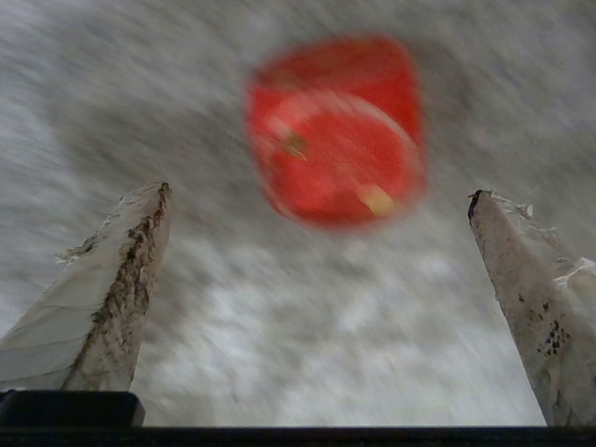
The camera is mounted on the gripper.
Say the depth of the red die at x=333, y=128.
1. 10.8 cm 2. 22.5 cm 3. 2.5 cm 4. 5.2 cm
1
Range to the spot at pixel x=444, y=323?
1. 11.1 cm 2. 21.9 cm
2
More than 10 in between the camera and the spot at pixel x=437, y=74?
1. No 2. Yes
1
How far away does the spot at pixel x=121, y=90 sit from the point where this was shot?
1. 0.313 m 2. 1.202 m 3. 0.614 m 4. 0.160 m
4
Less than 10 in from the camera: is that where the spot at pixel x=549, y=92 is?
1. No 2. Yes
2
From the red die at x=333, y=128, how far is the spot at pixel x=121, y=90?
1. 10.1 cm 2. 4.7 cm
1
